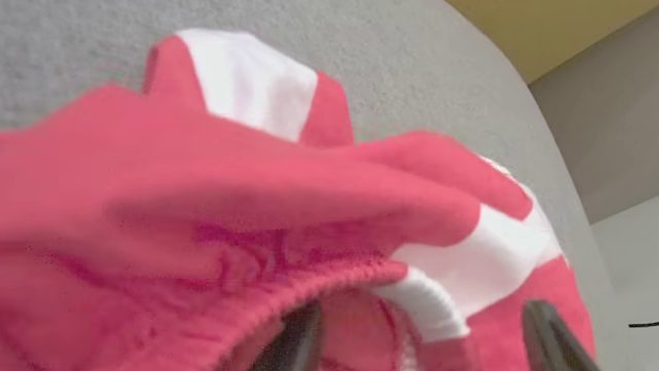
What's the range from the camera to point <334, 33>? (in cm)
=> 25.3
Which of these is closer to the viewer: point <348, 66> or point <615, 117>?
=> point <348, 66>
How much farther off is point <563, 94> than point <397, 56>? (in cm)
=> 40.3
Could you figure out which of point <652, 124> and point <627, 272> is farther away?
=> point <627, 272>
